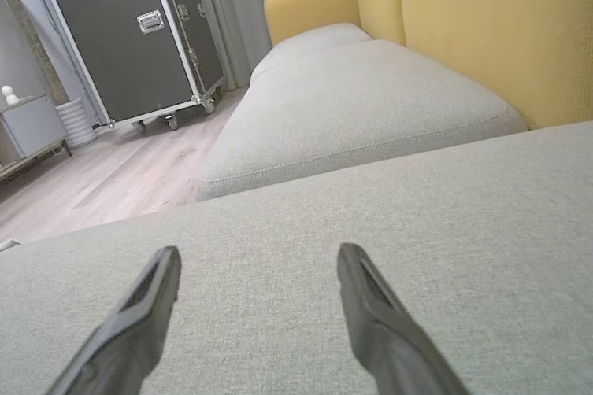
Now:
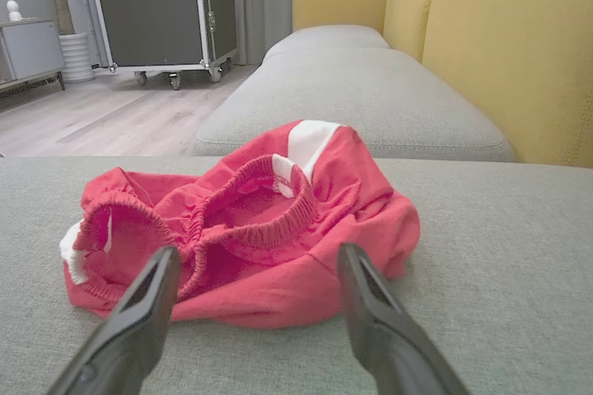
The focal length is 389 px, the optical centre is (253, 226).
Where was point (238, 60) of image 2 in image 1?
[227, 87]
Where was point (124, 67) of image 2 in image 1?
[122, 121]
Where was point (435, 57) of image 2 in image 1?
[418, 36]
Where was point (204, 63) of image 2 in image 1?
[195, 98]
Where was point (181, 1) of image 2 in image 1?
[160, 46]
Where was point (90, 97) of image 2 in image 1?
[96, 157]
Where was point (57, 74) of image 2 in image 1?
[62, 142]
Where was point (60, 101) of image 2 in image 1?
[70, 168]
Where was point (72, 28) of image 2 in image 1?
[66, 97]
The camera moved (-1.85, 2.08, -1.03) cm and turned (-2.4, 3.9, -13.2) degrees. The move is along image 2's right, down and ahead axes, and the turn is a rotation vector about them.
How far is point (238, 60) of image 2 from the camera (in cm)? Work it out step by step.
Match in image 1: (227, 87)
Lens distortion: small
With the camera's turn undone = (227, 87) rotated by (2.4, -3.9, 13.2) degrees = (235, 62)
Parallax in x = 235 - 238 = -3 px, too small to triangulate
Depth by eye ~ 359.6 cm
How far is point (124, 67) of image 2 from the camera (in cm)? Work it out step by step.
Match in image 1: (122, 121)
Lens distortion: small
With the camera's turn undone = (122, 121) rotated by (2.4, -3.9, 13.2) degrees = (121, 69)
Parallax in x = 121 - 124 = -3 px, too small to triangulate
Depth by eye ~ 272.2 cm
